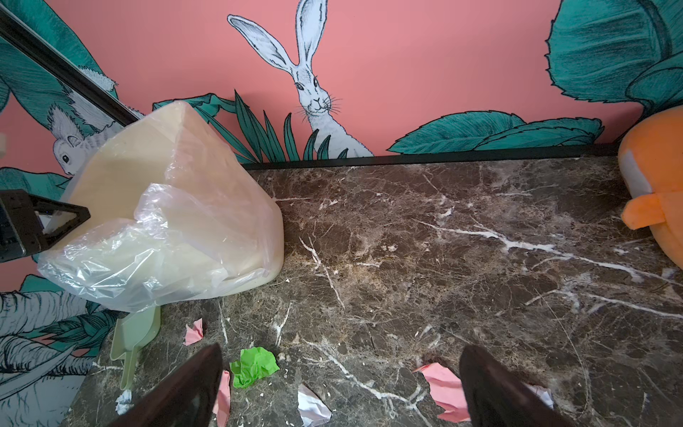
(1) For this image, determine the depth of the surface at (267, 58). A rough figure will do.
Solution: about 42 centimeters
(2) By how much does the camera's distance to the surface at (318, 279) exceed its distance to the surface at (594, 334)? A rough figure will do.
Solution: about 16 centimeters
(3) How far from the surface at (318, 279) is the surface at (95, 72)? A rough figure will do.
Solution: about 67 centimeters
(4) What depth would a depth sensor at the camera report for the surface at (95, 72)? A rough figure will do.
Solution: about 54 centimeters
